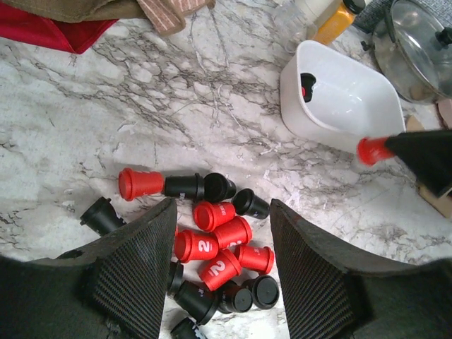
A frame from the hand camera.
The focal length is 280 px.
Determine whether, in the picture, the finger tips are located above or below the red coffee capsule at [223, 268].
above

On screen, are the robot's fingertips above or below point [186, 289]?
above

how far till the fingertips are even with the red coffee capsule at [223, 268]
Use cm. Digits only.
3.0

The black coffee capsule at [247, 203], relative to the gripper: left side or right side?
right

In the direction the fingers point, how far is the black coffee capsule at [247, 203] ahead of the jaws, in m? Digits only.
0.105

